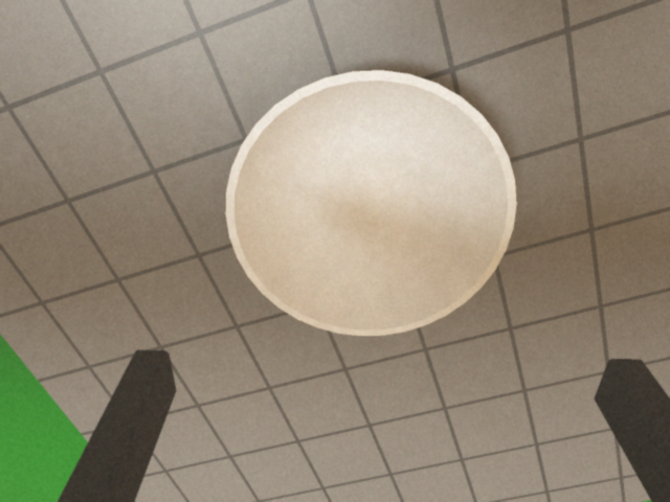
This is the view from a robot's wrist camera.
1. If the end effector should aim straight at pixel [47, 461], what in-plane move is needed in inches? Positive means right and up.
-7.0, -7.2
2. Along the approach axis only, how far from the fingertips to pixel [656, 241] in inches?
4.7
3. Distance from the jaw tips to the bowl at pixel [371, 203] along the approach axis in inches?
4.6
4. Left or right of the claw is pixel [458, 177]?
right
